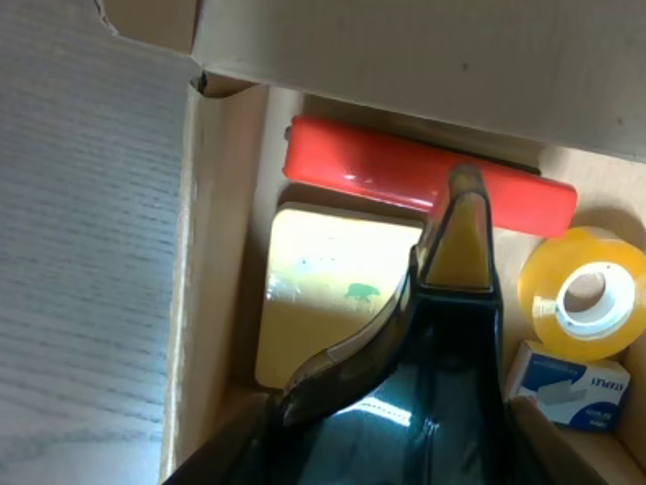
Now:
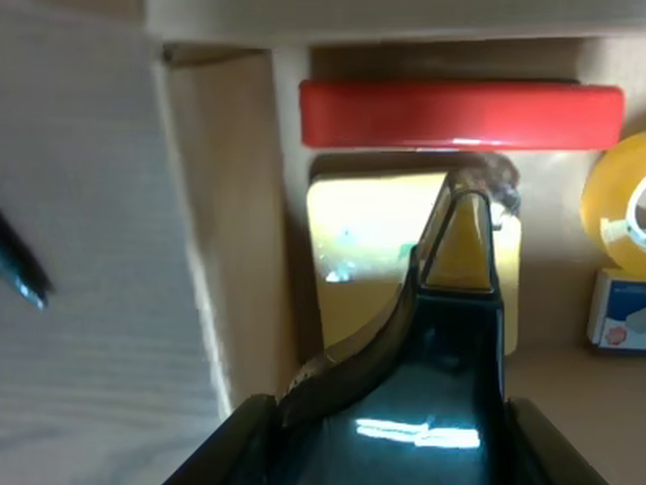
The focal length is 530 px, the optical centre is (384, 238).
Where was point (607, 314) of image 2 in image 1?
[522, 383]
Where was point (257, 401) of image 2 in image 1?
on the gripper
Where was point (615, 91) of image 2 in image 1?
[570, 189]
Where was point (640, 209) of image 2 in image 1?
[569, 293]
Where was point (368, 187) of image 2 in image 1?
[333, 224]
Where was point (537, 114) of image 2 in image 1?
[501, 195]
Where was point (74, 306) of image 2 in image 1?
[2, 277]
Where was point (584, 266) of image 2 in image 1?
[513, 334]
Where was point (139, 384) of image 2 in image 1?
[52, 370]
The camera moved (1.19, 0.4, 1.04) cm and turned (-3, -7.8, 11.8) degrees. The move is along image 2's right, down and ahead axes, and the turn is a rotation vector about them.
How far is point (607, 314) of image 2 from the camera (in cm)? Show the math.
Match in image 1: (522, 383)
Lens distortion: small
Without the rotation = (522, 383) rotated by (3, 7.8, -11.8) degrees = (625, 320)
Shift in x = 625 - 607 = 18 px
Pixels from centre = 625 - 384 = 241 px
Depth = (focal length · move right - pixels from centre · move ahead) / shift = (530 · 1.19 - 241 · 1.04) / 18 = (630.7 - 250.64) / 18 = 380.06 / 18 = 21.1 cm
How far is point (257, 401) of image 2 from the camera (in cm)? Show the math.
Match in image 1: it moves with the camera, so can't triangulate
Depth ≈ 8.8 cm
